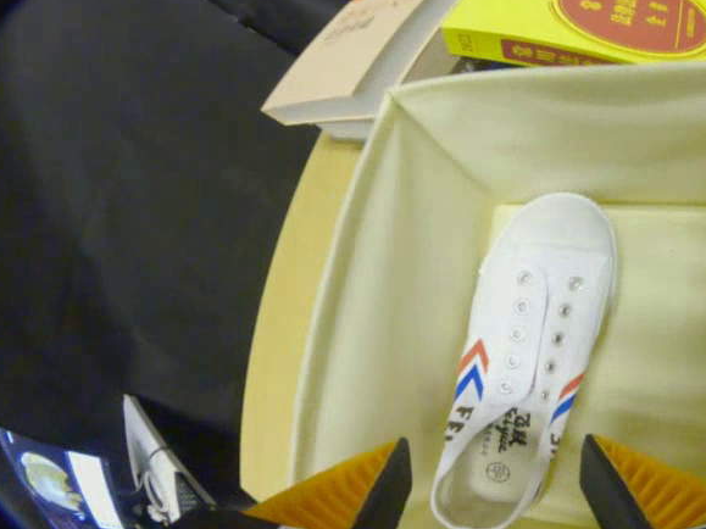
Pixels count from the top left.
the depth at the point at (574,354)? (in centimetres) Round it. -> 17 centimetres
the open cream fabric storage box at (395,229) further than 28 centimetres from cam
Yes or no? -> no
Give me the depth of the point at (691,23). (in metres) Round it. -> 0.16 metres
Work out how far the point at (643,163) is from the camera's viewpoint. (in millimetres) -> 156 millimetres
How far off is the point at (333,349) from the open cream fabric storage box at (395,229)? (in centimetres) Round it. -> 7 centimetres
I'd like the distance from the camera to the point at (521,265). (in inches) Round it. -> 8 inches
